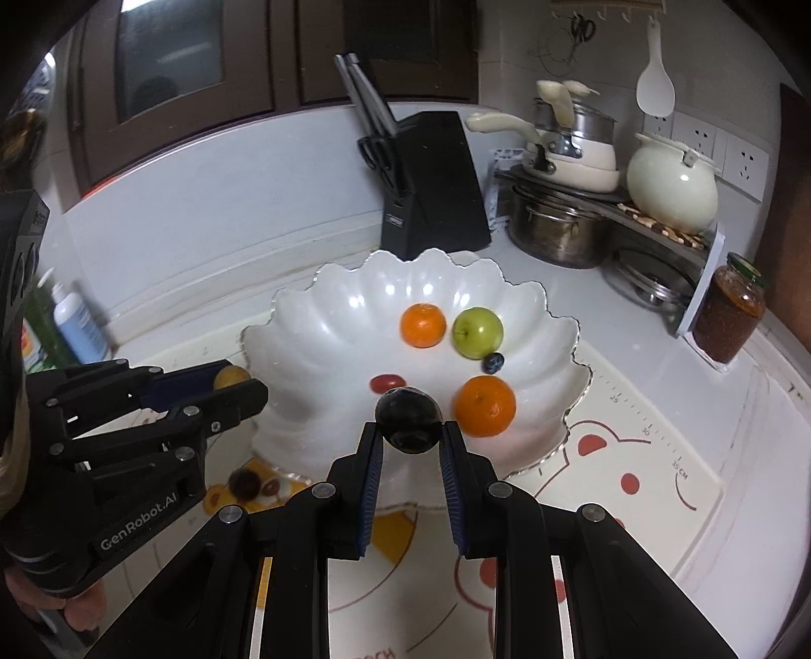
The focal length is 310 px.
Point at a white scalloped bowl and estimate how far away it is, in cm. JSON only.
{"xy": [328, 337], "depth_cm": 31.9}
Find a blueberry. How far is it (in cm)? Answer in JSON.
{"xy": [491, 364], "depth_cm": 27.6}
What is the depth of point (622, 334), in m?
0.339
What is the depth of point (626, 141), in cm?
38.2
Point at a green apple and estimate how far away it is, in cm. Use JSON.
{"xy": [477, 330], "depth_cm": 27.7}
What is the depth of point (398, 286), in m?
0.343
